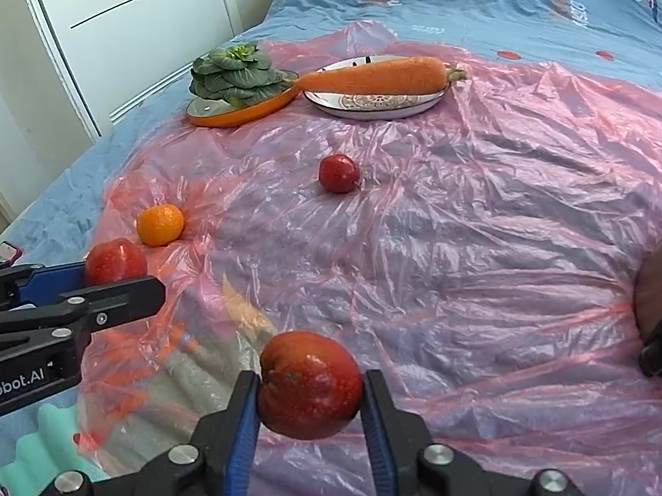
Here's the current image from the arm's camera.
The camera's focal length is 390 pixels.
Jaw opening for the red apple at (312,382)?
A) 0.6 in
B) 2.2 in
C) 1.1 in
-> C
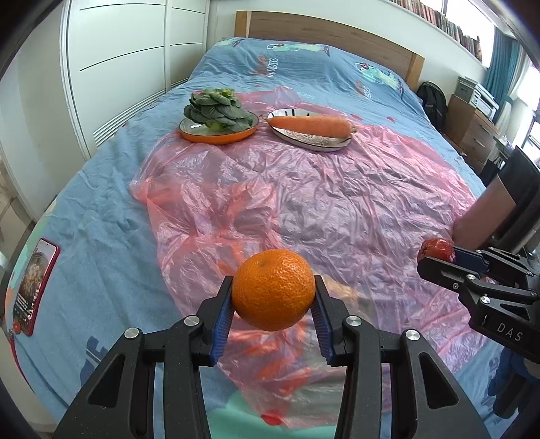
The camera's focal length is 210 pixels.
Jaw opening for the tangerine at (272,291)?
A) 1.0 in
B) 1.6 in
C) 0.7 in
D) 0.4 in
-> B
